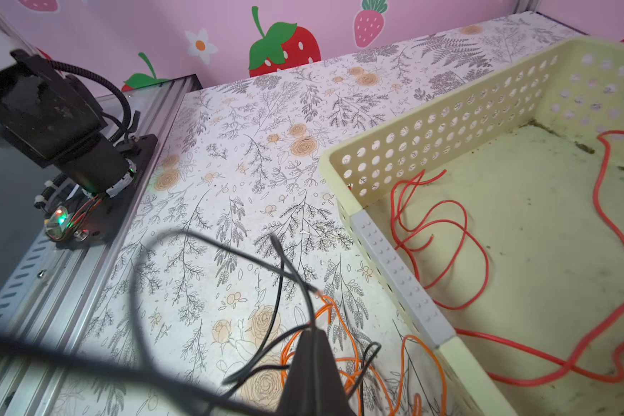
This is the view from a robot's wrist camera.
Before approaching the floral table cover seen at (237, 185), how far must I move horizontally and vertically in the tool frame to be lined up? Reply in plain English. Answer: The alignment correction needed for the floral table cover seen at (237, 185) in the gripper frame is 96 mm to the left and 30 mm down.
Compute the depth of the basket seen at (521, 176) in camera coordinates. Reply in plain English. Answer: The camera sees the basket seen at (521, 176) at a depth of 248 mm.
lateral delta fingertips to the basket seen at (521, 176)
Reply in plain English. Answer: With respect to the gripper tips, the lateral displacement of the basket seen at (521, 176) is 217 mm to the right.
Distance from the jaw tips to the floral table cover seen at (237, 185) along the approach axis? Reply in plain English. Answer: In the pointing direction, the distance still to close between the jaws and the floral table cover seen at (237, 185) is 235 mm.
